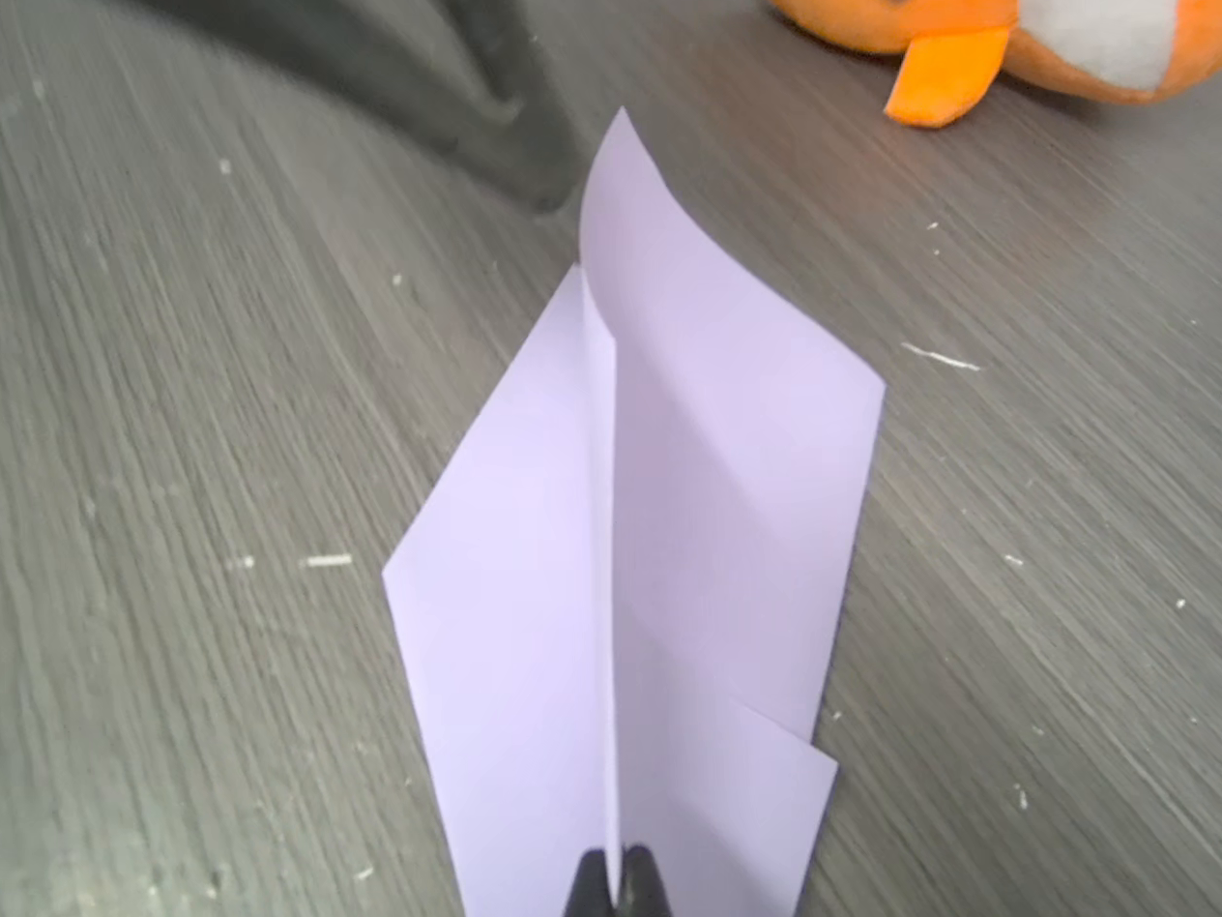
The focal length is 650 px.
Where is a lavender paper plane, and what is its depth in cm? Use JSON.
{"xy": [670, 748], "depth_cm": 13.1}
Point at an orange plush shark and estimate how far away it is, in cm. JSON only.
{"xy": [1108, 10], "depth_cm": 21.9}
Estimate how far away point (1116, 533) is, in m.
0.17
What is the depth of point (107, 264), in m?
0.17
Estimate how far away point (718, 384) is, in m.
0.18
